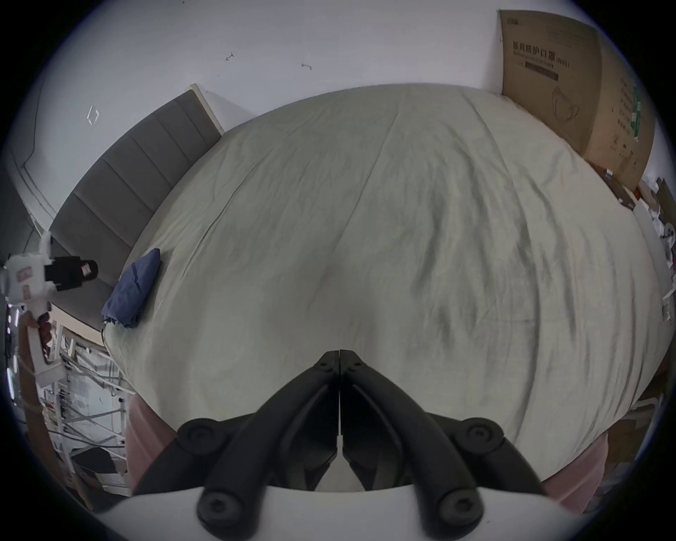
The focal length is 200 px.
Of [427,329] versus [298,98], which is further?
[298,98]

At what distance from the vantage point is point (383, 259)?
0.639ft

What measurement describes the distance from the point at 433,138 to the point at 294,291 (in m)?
0.354

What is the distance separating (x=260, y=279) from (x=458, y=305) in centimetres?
20.7

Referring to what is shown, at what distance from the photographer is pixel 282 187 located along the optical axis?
305mm

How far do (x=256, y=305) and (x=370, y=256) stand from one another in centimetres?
13.3

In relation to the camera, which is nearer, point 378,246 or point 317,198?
point 378,246

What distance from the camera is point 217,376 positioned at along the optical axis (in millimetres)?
172

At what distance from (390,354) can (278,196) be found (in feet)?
0.896

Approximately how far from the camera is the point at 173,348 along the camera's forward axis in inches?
8.01

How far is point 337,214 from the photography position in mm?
241

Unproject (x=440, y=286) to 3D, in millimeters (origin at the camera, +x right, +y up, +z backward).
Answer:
(93, -14, -167)

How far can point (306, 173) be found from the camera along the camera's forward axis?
0.308m

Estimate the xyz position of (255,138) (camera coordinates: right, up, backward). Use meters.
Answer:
(-0.265, 0.424, -0.517)

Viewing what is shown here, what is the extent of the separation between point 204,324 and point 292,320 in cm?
12.9

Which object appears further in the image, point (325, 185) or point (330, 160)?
point (330, 160)

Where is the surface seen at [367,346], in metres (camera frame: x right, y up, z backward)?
(0.025, -0.063, -0.158)

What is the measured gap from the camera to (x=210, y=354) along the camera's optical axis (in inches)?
7.38

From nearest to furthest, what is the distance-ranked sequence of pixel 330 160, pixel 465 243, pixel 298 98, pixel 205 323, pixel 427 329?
1. pixel 427 329
2. pixel 465 243
3. pixel 205 323
4. pixel 330 160
5. pixel 298 98

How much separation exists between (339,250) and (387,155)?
0.196 meters

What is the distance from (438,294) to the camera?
16.4 centimetres

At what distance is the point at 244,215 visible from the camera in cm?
29.5

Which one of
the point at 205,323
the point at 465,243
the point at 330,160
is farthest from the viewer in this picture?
the point at 330,160
